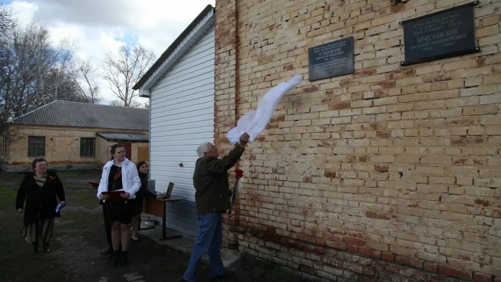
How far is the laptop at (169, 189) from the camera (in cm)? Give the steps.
Endpoints: (172, 182), (166, 198)
Actual span ≈ 36.2 cm
Span in the image = sqrt((172 - 166)^2 + (198 - 182)^2) = 17 px
Focal length ≈ 320 px
Distance from the camera = focal length * actual span / span in the image = 320 * 36.2 / 17 = 681.4 cm
